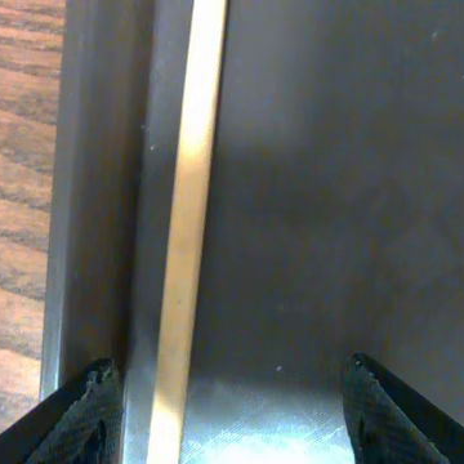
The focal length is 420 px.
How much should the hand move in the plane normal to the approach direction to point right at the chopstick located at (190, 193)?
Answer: 0.7 cm left / 3.8 cm up
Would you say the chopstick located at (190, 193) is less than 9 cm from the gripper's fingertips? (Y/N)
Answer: Y
